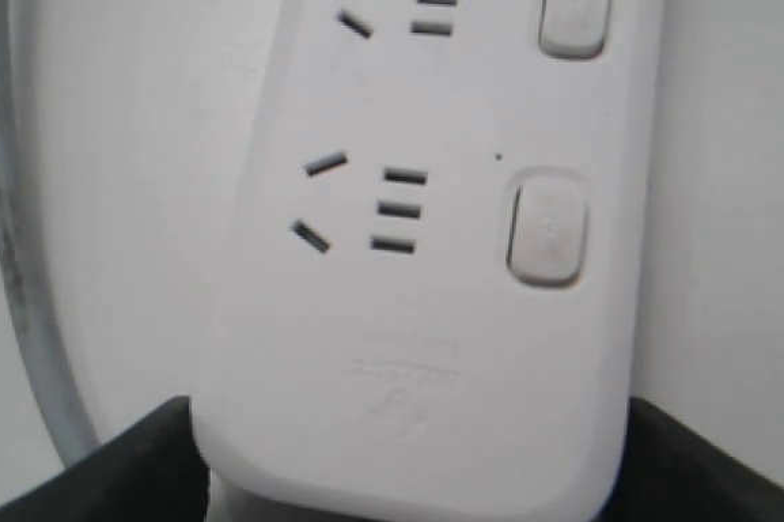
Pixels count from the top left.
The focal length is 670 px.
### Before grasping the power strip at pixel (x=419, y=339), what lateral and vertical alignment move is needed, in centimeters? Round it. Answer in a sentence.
Shift 0 centimetres to the right and 3 centimetres up.

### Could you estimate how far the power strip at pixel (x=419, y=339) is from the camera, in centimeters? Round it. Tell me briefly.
10 centimetres from the camera.

